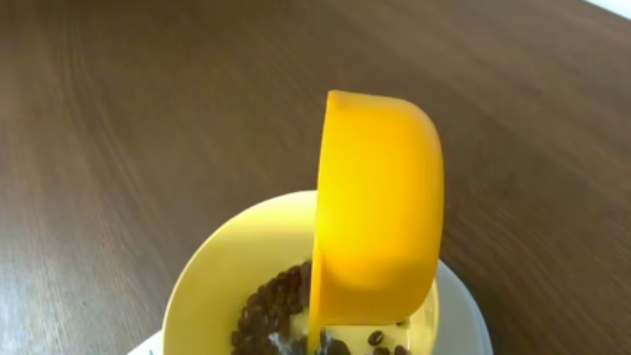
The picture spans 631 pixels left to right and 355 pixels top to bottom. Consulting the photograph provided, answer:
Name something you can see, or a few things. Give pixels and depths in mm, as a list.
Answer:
- bowl (201, 314): 225 mm
- scoop (377, 204): 97 mm

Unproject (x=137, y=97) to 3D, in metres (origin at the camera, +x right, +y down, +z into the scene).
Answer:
(-0.175, -0.078, 0.471)

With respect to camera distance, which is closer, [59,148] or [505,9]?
[505,9]

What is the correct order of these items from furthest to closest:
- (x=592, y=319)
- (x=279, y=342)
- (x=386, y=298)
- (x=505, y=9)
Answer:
1. (x=505, y=9)
2. (x=592, y=319)
3. (x=279, y=342)
4. (x=386, y=298)

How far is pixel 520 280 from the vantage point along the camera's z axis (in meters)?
0.268

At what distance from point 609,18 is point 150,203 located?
15.66 inches

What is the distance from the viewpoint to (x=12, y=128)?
49.1cm

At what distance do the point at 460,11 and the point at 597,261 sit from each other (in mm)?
264

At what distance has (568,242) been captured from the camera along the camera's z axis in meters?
0.276

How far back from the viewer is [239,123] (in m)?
0.410

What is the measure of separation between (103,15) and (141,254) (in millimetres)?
389

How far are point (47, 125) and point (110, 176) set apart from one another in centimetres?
12.9

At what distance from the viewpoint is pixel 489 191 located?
31.0 cm

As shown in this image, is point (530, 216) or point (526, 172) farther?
point (526, 172)

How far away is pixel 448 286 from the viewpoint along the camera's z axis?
0.769ft

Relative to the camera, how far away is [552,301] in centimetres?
25.7

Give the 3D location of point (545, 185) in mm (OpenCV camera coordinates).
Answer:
(147, 5, 303)

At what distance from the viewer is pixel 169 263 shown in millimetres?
336
